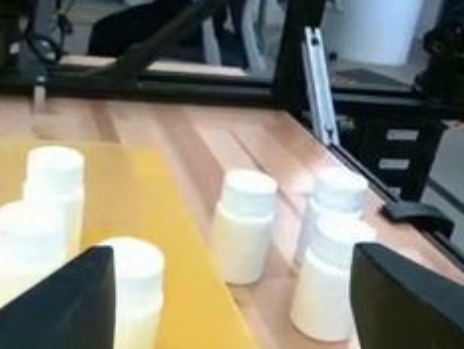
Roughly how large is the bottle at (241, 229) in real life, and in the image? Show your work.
True size ≈ 7.8 cm
Endpoints: (234, 284), (250, 170)
Apparent size = √((250 - 234)² + (284 - 170)²) = 115 px
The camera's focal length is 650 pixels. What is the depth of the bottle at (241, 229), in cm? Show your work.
Distance from the camera = focal length × true size / apparent size = 650 × 7.8 / 115 = 44.1 cm
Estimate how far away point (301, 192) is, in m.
0.59
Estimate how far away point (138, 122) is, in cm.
70.4
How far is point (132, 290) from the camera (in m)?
0.30
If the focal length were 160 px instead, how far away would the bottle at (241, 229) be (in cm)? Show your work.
Distance from the camera = focal length × true size / apparent size = 160 × 7.8 / 115 = 10.9 cm
